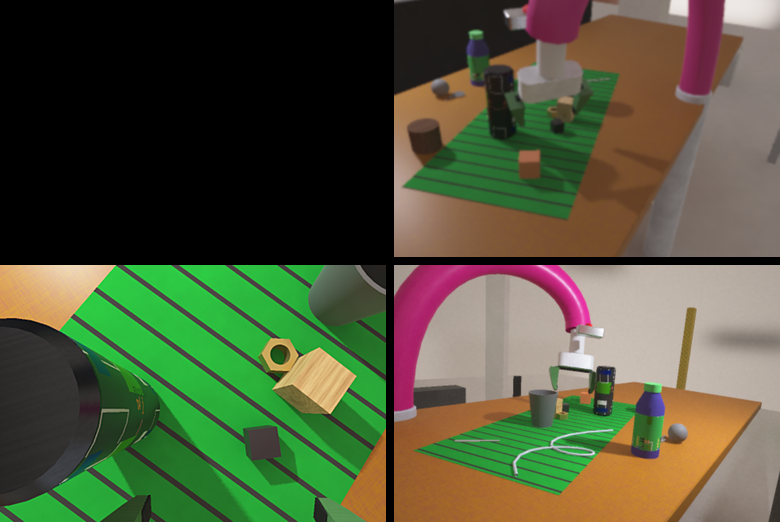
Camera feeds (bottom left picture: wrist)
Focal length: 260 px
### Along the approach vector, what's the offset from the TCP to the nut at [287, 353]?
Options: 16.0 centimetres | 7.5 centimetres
7.5 centimetres

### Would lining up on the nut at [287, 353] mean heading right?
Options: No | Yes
Yes

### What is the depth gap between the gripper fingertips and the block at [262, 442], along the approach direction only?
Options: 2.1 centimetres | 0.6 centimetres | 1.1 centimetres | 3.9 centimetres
3.9 centimetres

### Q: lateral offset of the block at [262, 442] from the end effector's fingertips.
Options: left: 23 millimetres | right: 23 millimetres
right: 23 millimetres

